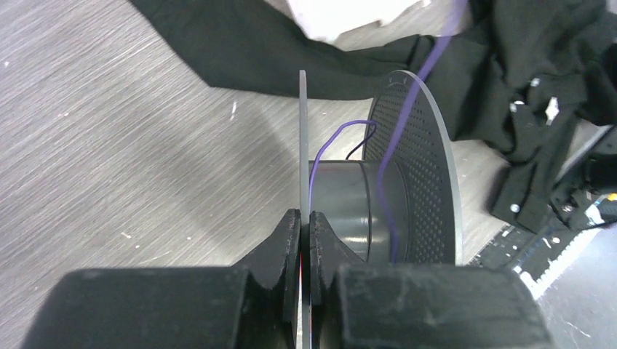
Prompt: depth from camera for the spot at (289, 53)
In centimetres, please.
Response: 37.1 centimetres

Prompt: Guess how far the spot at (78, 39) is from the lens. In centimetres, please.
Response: 33.7 centimetres

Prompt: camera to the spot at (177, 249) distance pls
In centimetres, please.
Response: 36.4 centimetres

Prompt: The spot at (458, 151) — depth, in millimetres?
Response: 458 millimetres

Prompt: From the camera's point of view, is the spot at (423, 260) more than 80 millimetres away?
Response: yes

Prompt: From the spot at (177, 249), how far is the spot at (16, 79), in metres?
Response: 0.243 metres

